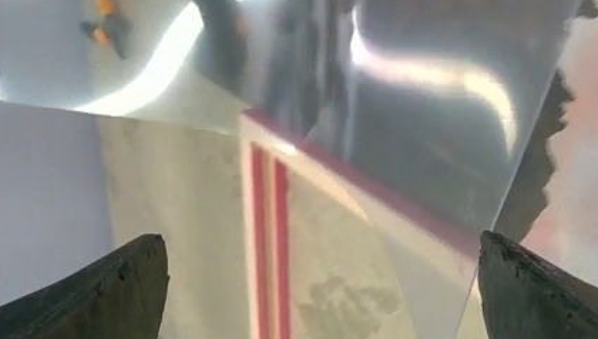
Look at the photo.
Which of these two is further from the camera: the spot at pixel (563, 218), the spot at pixel (430, 271)? Tell me briefly.
Answer:
Farther: the spot at pixel (430, 271)
What depth would a depth sensor at the camera report for the spot at pixel (214, 334)? No need to be exact. Tell me briefly.
Answer:
I'd say 0.59 meters.
Determine the distance from the spot at pixel (563, 218) to the spot at pixel (358, 106). No need to be exact. Tell me briefly.
Answer:
0.11 meters or so.
Is the spot at pixel (276, 137) in excess of 0.5 meters from the lens? (yes/no)
Answer:
no
